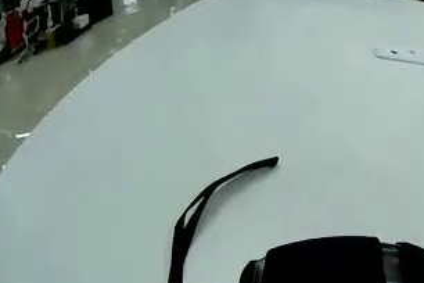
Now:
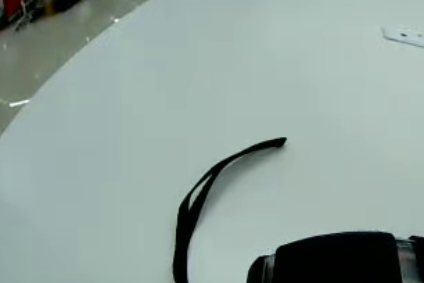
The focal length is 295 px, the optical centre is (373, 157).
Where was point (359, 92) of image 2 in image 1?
[352, 109]
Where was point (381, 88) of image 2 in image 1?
[375, 104]
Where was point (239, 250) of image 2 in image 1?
[233, 264]
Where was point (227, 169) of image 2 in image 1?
[220, 190]
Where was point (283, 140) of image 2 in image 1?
[275, 160]
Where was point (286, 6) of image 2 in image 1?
[280, 31]
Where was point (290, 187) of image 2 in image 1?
[283, 204]
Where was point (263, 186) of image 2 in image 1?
[257, 204]
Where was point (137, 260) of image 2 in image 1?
[135, 276]
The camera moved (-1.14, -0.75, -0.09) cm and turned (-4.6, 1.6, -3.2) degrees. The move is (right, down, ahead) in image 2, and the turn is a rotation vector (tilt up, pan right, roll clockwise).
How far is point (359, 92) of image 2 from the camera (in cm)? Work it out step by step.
In image 1: (352, 109)
Lens distortion: small
Corrected for the turn = (352, 109) rotated by (4.6, -1.6, 3.2) degrees = (347, 83)
Shift in x = 347 - 359 = -12 px
Pixels from centre = 347 - 373 = -26 px
Depth = (focal length · move right - pixels from centre · move ahead) / shift = (295 · (-1.14) - (-26) · (-0.09)) / (-12) = (-336.3 - 2.34) / (-12) = -338.64 / (-12) = 28.2 cm
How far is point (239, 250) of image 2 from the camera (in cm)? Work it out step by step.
In image 1: (233, 264)
Lens distortion: too large to triangulate
Estimated depth ≈ 15.2 cm
